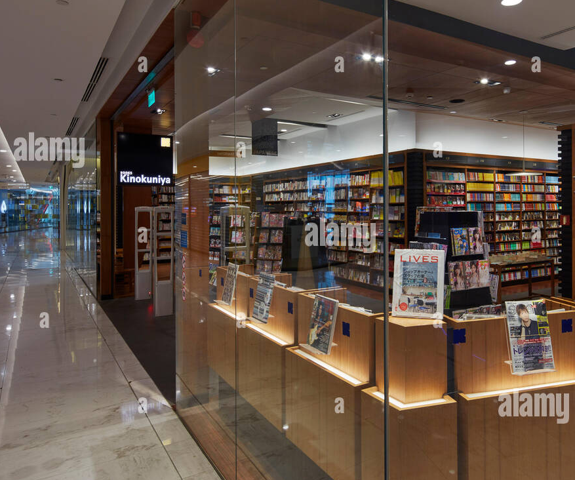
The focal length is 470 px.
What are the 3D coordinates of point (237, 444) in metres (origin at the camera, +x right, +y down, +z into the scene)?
(-0.30, 1.25, 2.86)

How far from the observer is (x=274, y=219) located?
239cm

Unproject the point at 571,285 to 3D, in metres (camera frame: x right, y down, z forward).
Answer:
(1.60, 0.26, 2.49)

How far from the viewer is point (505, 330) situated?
225cm

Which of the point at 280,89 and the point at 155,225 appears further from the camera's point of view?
the point at 155,225

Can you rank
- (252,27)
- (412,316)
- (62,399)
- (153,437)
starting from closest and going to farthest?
(412,316)
(252,27)
(153,437)
(62,399)

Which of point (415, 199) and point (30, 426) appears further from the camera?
point (415, 199)

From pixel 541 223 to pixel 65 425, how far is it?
3779 mm

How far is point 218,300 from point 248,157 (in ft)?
3.82

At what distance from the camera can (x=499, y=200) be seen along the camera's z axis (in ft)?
9.96

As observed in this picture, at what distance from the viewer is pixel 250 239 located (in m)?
2.73

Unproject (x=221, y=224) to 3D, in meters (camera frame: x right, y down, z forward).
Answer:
(-0.43, -0.10, 3.24)

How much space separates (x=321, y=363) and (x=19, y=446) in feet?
8.70

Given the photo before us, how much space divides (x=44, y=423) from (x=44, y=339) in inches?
117

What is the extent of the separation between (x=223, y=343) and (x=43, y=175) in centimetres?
2638

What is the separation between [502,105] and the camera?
10.3 ft

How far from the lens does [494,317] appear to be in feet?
7.52

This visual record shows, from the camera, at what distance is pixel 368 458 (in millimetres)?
1782

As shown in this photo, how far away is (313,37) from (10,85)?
23.2 feet

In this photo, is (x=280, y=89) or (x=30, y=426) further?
(x=30, y=426)

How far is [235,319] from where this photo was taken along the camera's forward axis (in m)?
3.03

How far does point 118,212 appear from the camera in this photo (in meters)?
10.0

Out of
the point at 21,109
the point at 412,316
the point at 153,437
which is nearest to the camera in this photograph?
the point at 412,316
